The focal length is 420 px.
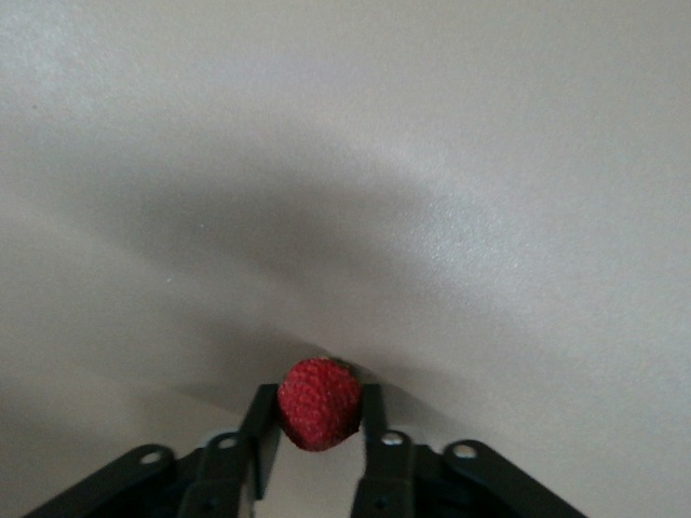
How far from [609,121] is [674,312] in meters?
0.073

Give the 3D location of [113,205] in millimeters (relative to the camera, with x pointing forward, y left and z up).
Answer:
(151, 85, 20)

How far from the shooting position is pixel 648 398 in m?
0.155

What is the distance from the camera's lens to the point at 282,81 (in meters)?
0.145

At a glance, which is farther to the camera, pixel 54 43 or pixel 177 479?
pixel 54 43

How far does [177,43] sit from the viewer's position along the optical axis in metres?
0.144

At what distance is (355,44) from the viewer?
143mm

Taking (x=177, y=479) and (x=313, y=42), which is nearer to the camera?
(x=177, y=479)

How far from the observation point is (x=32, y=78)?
14.7cm

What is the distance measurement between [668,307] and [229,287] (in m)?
0.161

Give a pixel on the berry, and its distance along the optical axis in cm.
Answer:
(320, 403), 13.8 cm

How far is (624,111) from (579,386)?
3.95 inches

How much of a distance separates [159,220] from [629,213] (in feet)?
0.556

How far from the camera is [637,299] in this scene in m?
0.151

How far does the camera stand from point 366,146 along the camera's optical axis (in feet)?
0.483

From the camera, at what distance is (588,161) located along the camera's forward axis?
0.146 meters

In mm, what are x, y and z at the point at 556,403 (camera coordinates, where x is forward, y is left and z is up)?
(156, -78, -54)
